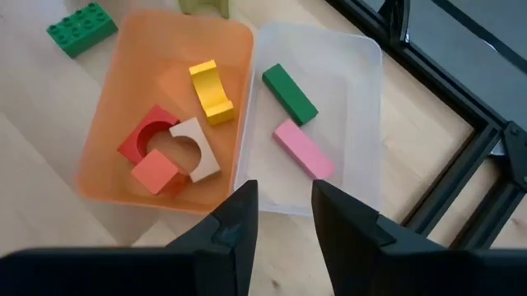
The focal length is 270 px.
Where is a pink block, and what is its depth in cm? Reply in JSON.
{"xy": [297, 144], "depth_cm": 29.6}
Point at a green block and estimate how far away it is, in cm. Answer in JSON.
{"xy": [83, 29], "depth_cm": 30.3}
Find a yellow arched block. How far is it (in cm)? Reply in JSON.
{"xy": [216, 105], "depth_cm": 28.5}
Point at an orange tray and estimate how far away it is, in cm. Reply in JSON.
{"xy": [169, 40], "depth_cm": 29.9}
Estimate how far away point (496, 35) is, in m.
1.48
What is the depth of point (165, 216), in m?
0.28
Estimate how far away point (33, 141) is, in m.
0.29
